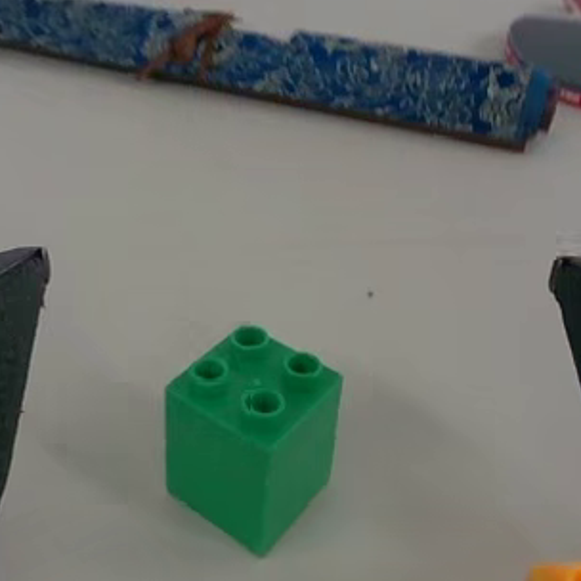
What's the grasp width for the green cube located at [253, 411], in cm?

5 centimetres

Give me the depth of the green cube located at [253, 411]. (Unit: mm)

164 millimetres

